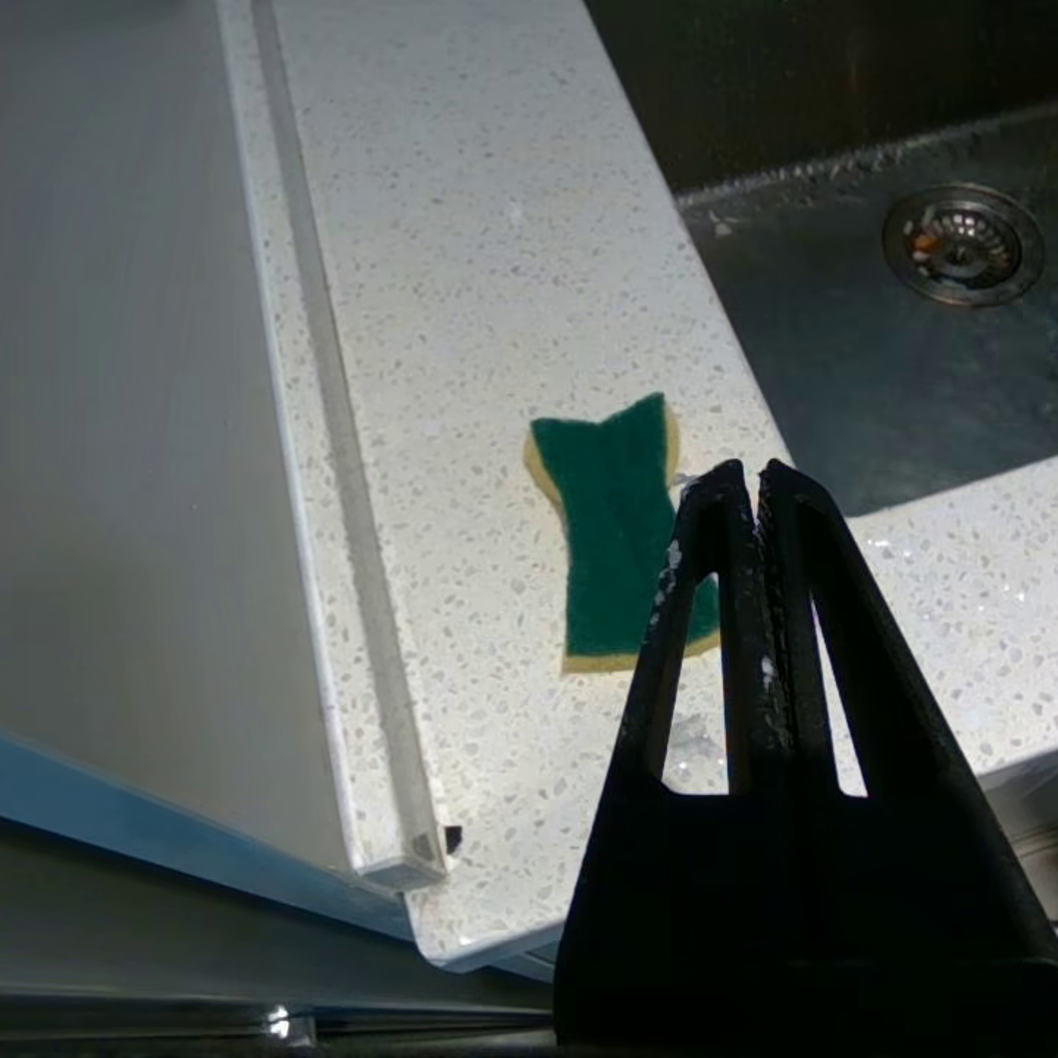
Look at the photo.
Input: How far away from the viewer does the round drain sit? A rough figure will do.
Output: 71 cm.
Input: how wide is the round drain, more than 21 cm?
Output: No.
Input: camera to the sponge distance pls
A rough figure will do.
Output: 35 cm.
